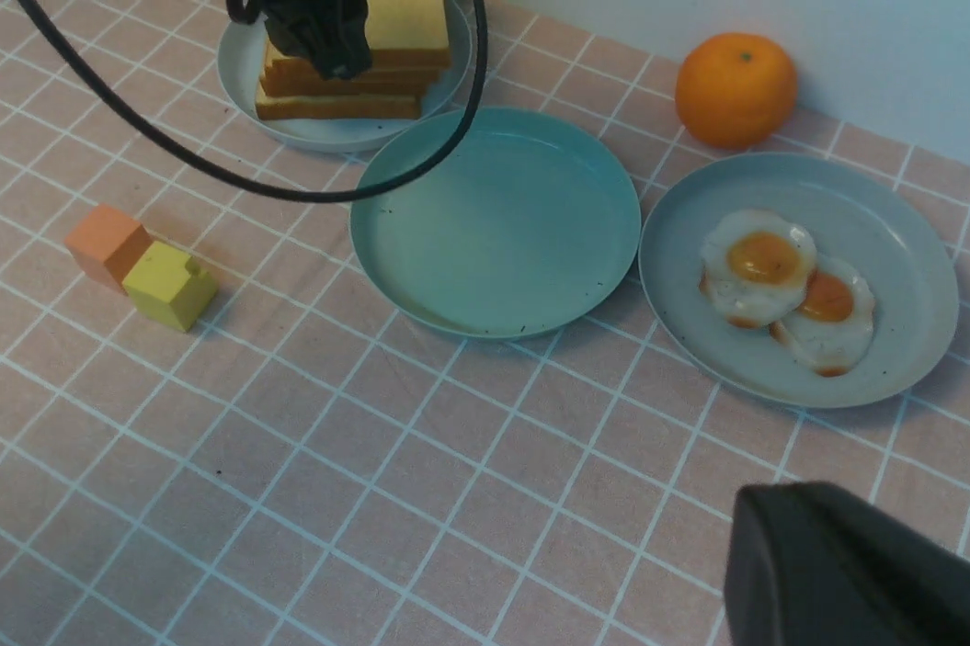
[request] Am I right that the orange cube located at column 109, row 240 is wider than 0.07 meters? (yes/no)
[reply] No
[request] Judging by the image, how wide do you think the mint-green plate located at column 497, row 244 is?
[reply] Something like 0.178 meters.
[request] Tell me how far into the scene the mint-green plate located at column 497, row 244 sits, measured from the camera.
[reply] Around 0.544 meters.
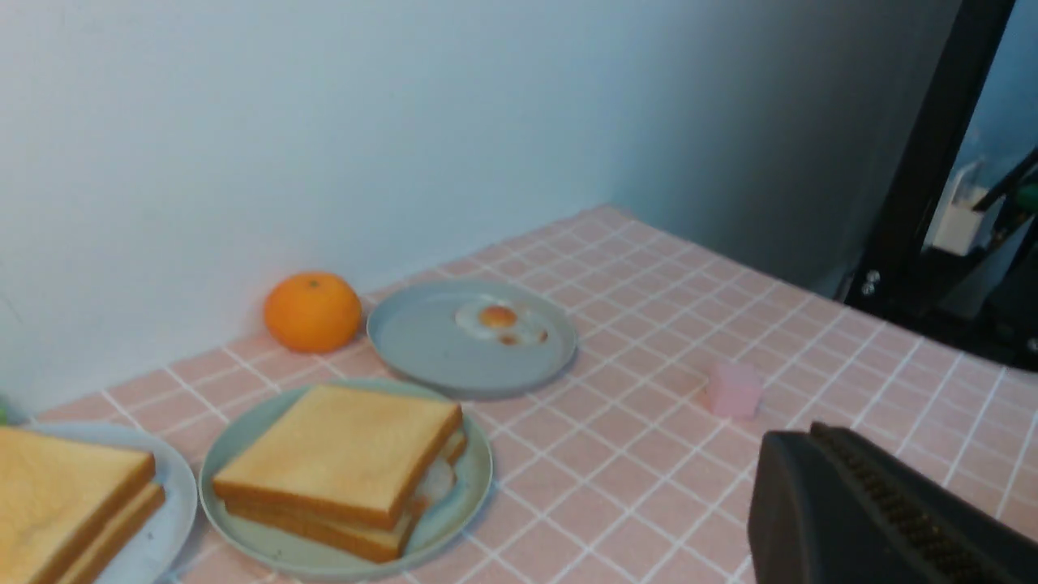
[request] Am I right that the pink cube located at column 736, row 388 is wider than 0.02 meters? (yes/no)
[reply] Yes
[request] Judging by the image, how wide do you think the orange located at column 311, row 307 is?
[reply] Something like 0.080 meters.
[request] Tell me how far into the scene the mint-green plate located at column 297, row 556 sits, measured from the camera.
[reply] Around 0.443 meters.
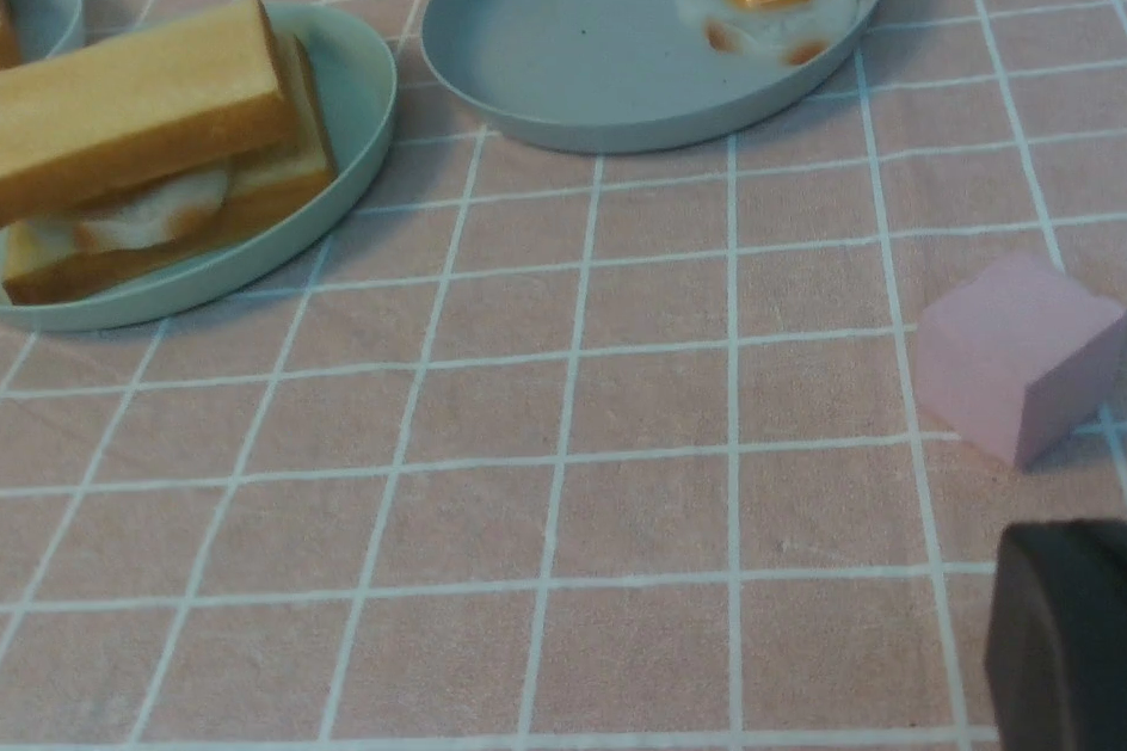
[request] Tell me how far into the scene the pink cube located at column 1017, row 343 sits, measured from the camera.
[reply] Around 0.253 meters.
